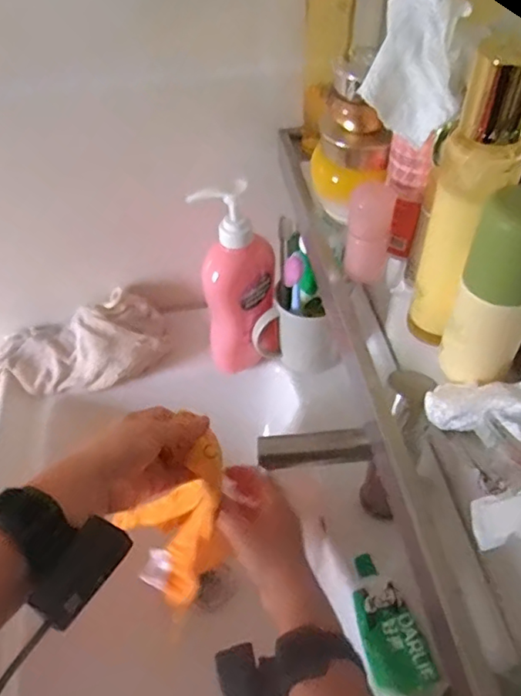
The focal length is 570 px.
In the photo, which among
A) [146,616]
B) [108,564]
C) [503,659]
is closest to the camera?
[108,564]

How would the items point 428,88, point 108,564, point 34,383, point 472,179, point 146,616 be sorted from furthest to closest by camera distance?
point 34,383
point 146,616
point 108,564
point 428,88
point 472,179

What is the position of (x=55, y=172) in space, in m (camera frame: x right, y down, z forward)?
(-0.337, -0.288, 0.940)

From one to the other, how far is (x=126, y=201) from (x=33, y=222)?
16.0cm

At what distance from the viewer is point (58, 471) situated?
0.423 m

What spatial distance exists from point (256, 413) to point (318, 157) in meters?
0.328

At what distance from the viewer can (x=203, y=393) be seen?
70.0 cm

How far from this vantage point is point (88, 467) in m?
0.425

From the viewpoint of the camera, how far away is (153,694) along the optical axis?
52.1cm

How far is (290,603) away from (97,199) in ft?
2.448

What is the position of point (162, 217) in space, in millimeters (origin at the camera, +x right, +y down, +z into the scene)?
(-175, -232, 1013)

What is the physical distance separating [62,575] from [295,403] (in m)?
0.369

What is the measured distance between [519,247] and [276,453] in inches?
11.04

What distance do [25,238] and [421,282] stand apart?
31.77 inches

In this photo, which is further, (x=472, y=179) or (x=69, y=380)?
(x=69, y=380)

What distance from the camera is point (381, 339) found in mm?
710

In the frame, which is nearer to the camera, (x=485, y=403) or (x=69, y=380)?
(x=485, y=403)

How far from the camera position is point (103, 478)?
42.6 centimetres

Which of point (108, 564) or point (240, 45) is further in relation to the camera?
point (240, 45)

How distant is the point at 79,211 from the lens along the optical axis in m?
0.977

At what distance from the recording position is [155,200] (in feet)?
3.264

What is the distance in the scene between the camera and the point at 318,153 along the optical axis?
0.471 meters

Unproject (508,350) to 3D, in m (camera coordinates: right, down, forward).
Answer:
(0.147, 0.002, 0.338)
